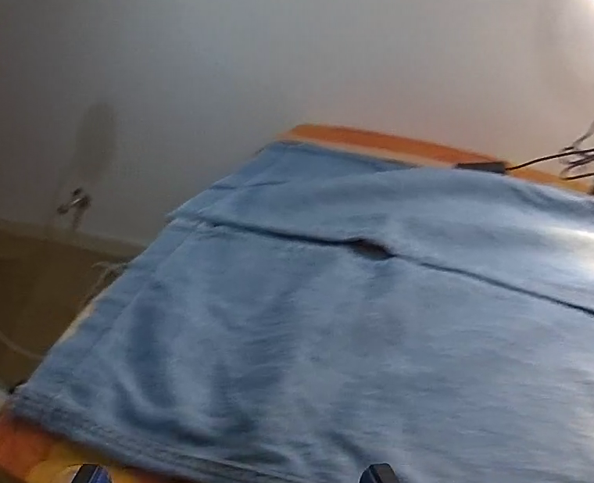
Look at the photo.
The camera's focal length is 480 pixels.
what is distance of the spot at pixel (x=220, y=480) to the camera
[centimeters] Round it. 20 cm.
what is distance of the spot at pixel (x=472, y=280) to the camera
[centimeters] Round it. 35 cm.
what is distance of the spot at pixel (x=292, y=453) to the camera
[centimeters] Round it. 22 cm.
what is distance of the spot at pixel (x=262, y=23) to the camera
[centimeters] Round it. 66 cm.
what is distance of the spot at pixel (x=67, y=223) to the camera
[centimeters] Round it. 99 cm.
